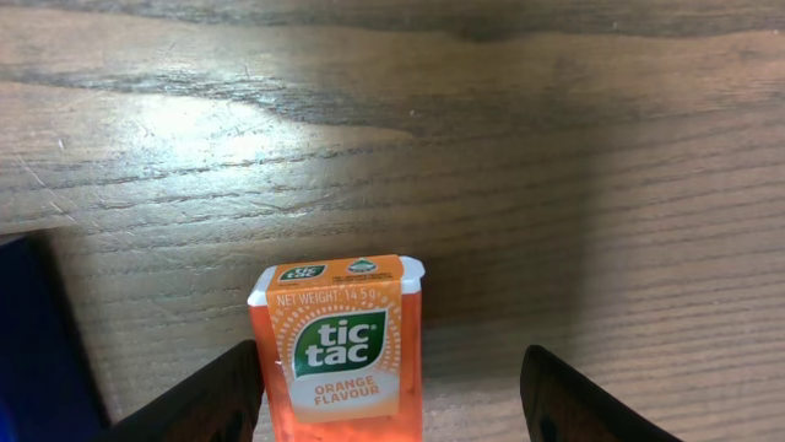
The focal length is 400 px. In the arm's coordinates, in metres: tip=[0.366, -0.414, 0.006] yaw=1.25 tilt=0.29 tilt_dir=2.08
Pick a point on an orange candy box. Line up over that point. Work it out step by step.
Orange candy box: pixel (341, 357)
Spot straight below the gripper: (384, 369)
Gap right in the image ≈ -0.010 m
Gap up in the image ≈ 0.009 m
Image right, in the arm's axes = (cos(yaw), sin(yaw)) = (cos(1.25), sin(1.25)) = (0.315, 0.949)
Image up, in the arm's axes = (-sin(yaw), cos(yaw)) = (-0.949, 0.315)
Move = gap right * image right + gap up * image up = -0.010 * (0.315, 0.949) + 0.009 * (-0.949, 0.315) = (-0.012, -0.007) m
Goal = tip + move = (0.366, -0.414) + (-0.012, -0.007) = (0.354, -0.421) m
Distance to move = sqrt((-0.012)^2 + (-0.007)^2) = 0.014 m
Lined up before moving (within 0.02 m)? 0.014 < 0.02, so yes
